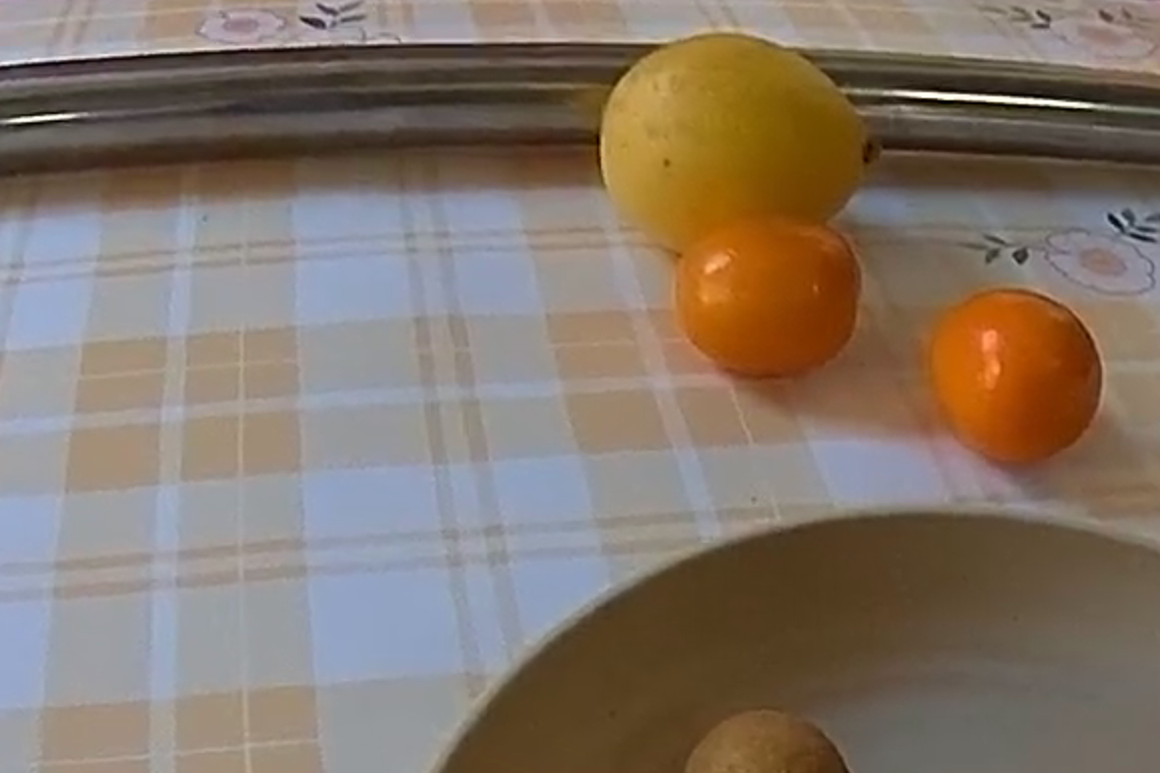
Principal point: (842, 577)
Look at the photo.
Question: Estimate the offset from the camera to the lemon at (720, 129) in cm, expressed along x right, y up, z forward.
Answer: (-1.7, 10.0, 32.3)

